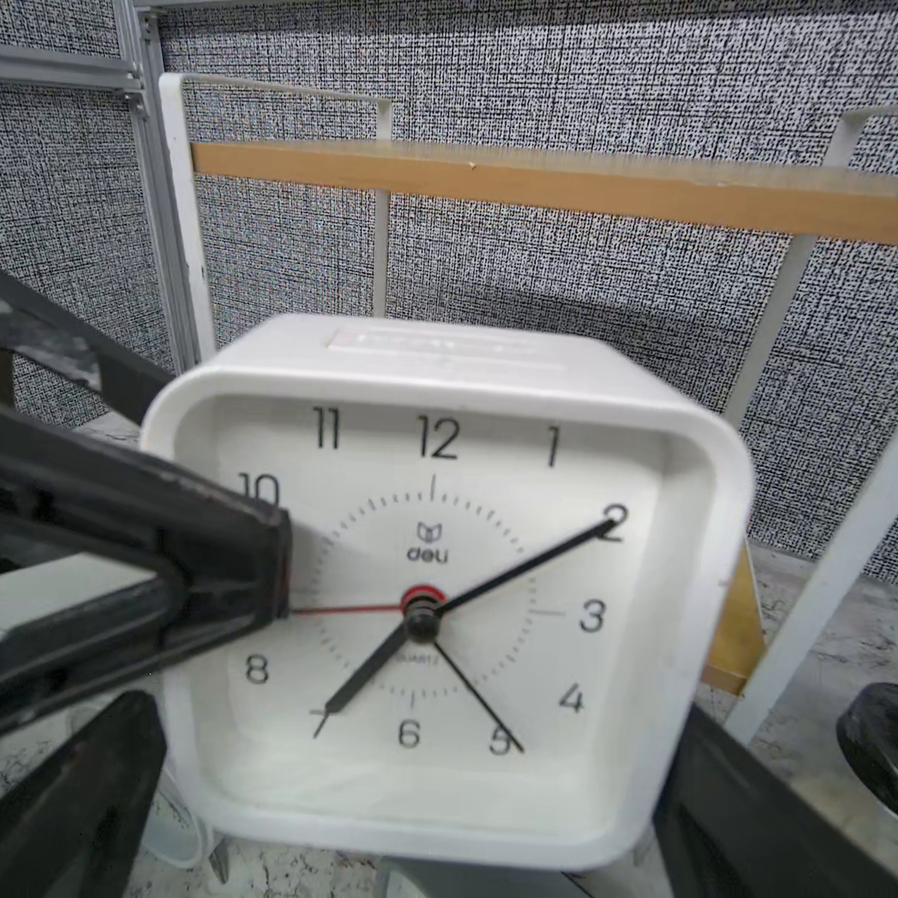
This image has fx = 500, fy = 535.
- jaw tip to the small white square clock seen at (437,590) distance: 1.2 in.
